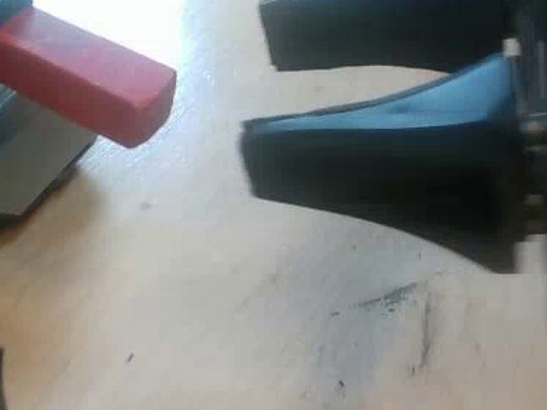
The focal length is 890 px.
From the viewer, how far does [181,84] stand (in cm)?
48.3

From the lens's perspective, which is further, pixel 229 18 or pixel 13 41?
pixel 229 18

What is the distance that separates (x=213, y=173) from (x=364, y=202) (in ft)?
0.744

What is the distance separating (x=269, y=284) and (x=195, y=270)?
0.033 meters

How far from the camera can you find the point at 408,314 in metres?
0.395

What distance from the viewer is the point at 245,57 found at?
512 millimetres

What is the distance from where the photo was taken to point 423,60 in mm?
277

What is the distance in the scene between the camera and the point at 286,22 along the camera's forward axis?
278mm

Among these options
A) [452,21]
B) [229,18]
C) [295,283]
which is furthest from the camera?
[229,18]

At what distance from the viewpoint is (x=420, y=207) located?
0.211 m

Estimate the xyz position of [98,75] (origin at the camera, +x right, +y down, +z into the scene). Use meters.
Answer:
(-0.046, -0.034, 0.235)

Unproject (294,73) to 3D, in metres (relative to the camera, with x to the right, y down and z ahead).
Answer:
(0.012, -0.075, 0.508)

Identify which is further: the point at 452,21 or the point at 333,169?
the point at 452,21

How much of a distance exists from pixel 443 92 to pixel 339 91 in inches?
11.62

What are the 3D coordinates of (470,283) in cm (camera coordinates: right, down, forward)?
(9.2, 3.7, 41.4)

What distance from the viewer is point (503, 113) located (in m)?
0.197

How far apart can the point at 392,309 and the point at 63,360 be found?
0.468 feet

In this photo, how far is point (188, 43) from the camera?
1.678 ft

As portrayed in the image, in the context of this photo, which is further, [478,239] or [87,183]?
[87,183]

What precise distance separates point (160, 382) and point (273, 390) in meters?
0.045

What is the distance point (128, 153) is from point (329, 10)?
0.624 ft

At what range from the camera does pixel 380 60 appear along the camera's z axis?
0.283 meters

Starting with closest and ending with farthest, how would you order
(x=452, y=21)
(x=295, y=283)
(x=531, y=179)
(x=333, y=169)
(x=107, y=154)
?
1. (x=531, y=179)
2. (x=333, y=169)
3. (x=452, y=21)
4. (x=295, y=283)
5. (x=107, y=154)
